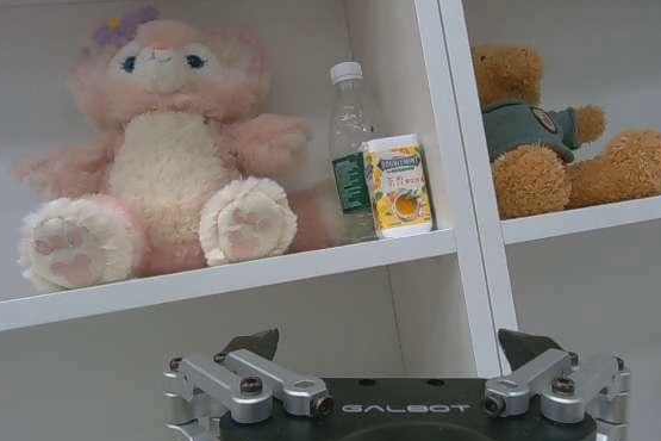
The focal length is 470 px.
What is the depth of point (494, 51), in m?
0.516
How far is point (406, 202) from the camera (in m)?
0.369
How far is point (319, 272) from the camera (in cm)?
32.2
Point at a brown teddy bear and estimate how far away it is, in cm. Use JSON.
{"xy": [528, 185], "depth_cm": 37.0}
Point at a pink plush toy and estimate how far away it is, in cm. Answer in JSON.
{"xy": [173, 192], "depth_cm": 39.0}
